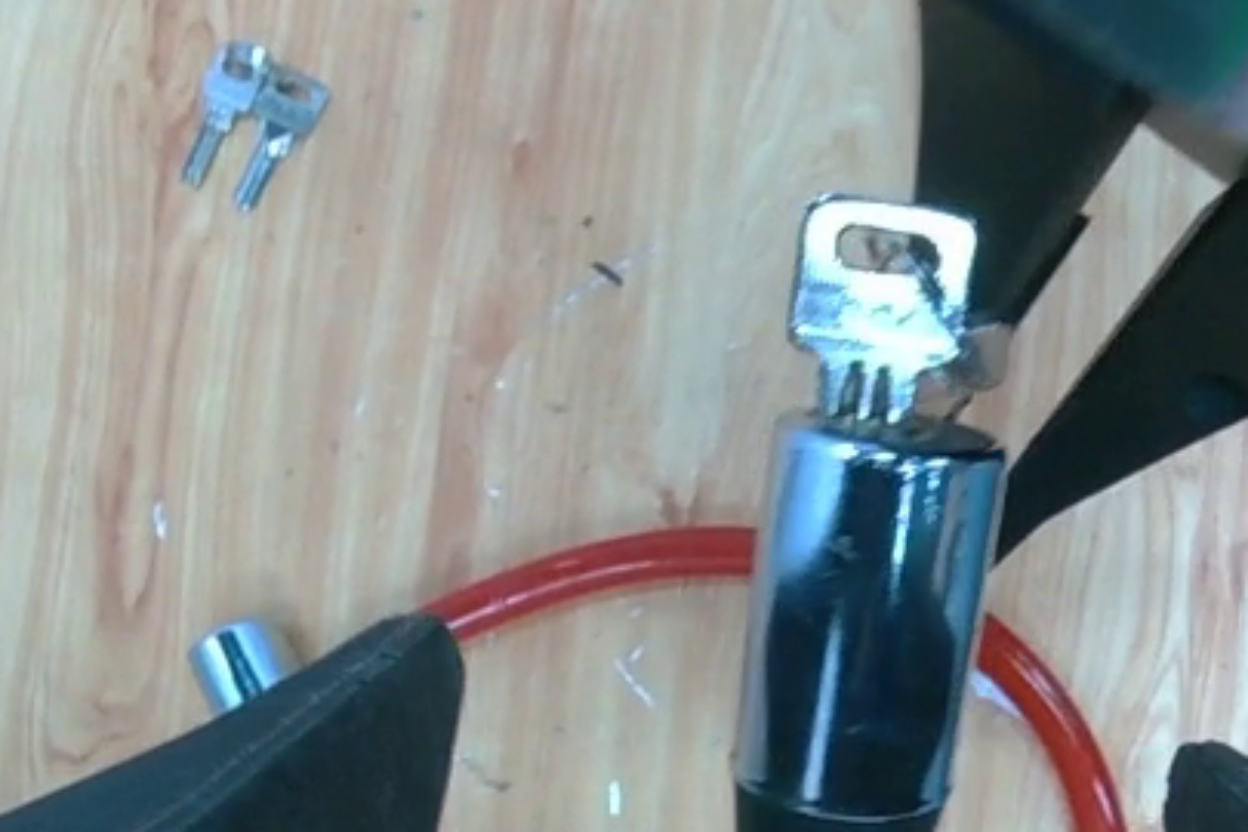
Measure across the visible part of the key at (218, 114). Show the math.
Actual size ~ 4.3 cm
Edge pixels: (185, 181), (254, 43)
Size in the image = sqrt((254 - 185)**2 + (181 - 43)**2) = 154 px
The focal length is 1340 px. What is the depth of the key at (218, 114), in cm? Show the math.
Depth = focal length * actual size / size in the image = 1340 * 4.3 / 154 = 37.4 cm
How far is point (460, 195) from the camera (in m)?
0.37
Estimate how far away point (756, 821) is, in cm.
14.3
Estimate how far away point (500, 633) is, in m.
0.36
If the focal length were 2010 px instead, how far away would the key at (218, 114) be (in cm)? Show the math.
Depth = focal length * actual size / size in the image = 2010 * 4.3 / 154 = 56.1 cm
